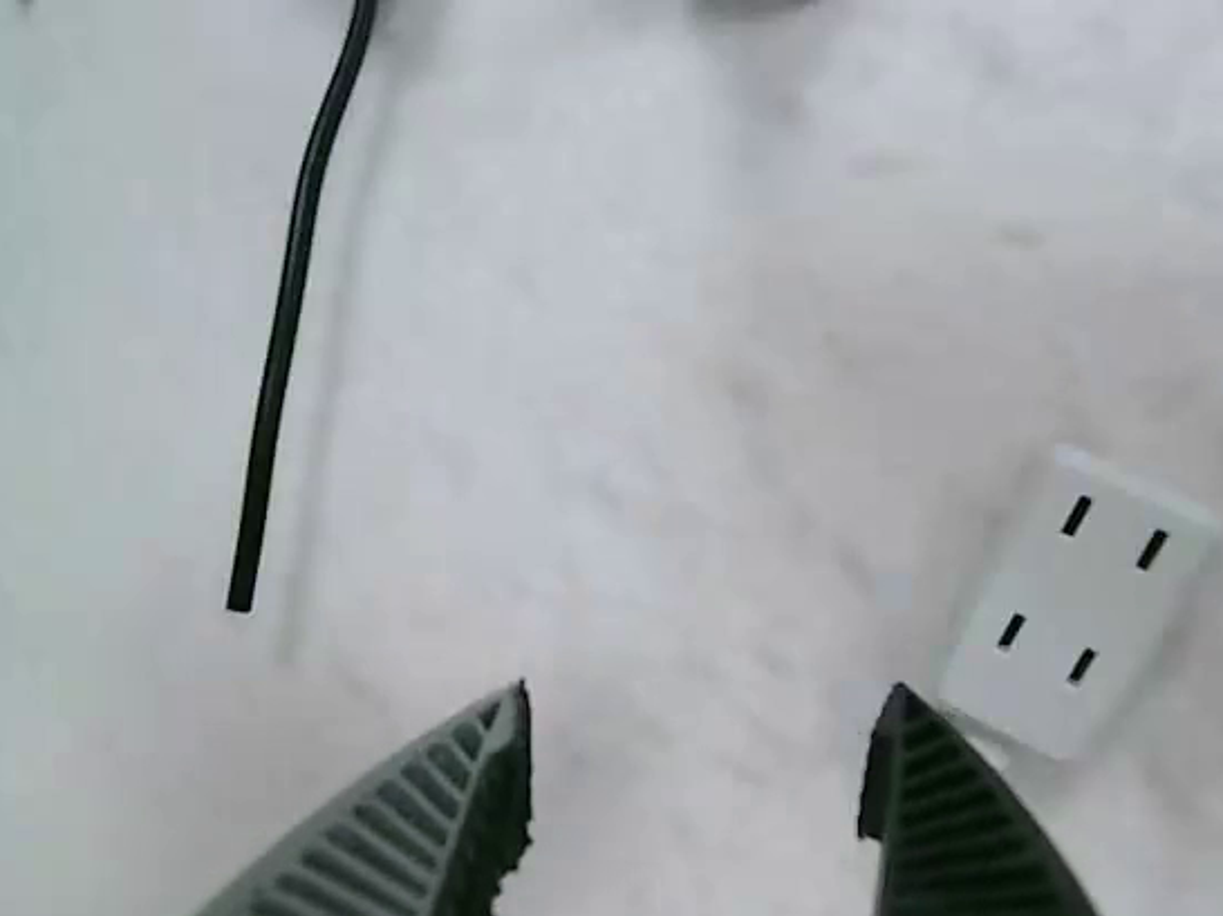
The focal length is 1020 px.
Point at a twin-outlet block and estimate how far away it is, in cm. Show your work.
Location: (1071, 608)
Opposite edges: (1008, 740), (1137, 482)
Size in the image = √((1137 - 1008)² + (740 - 482)²) = 288 px
Physical size ≈ 4.8 cm
Distance = focal length · physical size / size in the image = 1020 · 4.8 / 288 = 17.0 cm
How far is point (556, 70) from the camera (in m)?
0.180
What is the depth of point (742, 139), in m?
0.174
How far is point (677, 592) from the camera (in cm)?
18.9
